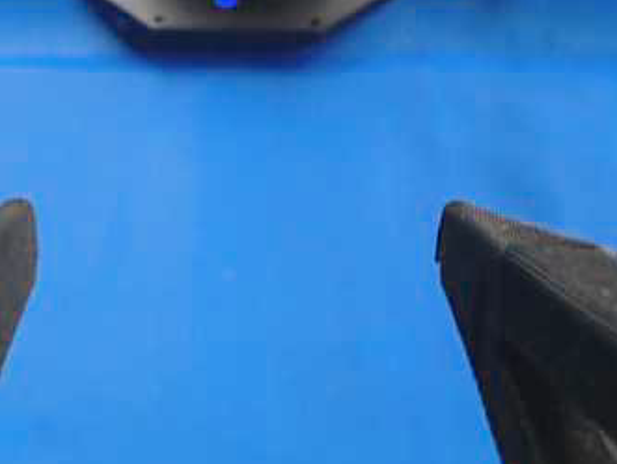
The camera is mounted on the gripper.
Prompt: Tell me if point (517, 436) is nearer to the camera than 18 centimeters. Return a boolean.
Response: True

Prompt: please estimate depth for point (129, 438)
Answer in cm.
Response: Roughly 44.9 centimeters.

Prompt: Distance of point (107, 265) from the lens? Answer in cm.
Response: Roughly 50.7 centimeters from the viewpoint.

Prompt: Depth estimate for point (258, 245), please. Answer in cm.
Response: The depth is 52.1 centimeters.

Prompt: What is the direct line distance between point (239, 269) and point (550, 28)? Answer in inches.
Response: I'd say 9.0 inches.

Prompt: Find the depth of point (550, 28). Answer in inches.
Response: 24.6 inches, roughly.

